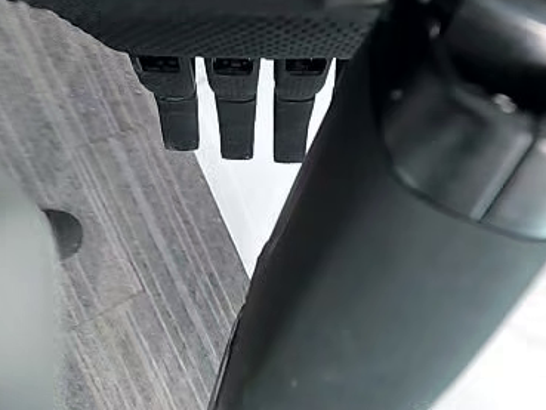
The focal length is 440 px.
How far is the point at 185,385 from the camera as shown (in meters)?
0.644

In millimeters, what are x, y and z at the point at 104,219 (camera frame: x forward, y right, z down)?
(605, -234, 19)

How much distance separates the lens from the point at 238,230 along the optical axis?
0.668 meters

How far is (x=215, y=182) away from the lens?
0.663 meters

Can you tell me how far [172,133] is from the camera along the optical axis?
0.513ft

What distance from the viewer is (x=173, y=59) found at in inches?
4.47

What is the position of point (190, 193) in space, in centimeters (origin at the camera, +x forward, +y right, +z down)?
(67.0, -12.8, -2.0)

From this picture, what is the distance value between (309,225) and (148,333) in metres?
0.625

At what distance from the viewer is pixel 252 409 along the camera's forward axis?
0.066 meters

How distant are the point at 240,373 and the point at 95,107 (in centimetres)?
61.9

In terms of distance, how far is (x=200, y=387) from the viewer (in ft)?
2.154

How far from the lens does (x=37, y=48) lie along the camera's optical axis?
577 millimetres

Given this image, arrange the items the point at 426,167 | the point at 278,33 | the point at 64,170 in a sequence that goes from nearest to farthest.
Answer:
the point at 426,167, the point at 278,33, the point at 64,170

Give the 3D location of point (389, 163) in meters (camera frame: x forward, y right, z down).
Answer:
(0.044, 0.012, -0.004)

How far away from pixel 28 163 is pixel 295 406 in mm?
599

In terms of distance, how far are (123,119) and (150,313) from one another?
281 millimetres

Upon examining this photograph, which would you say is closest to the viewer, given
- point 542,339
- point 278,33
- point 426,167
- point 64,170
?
point 426,167

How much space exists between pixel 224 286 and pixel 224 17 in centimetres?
63.9

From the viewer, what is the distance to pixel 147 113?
0.646 m

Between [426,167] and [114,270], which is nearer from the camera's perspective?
[426,167]

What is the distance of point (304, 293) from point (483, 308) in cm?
2.0

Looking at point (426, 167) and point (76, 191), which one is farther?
point (76, 191)

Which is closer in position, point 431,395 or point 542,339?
point 431,395
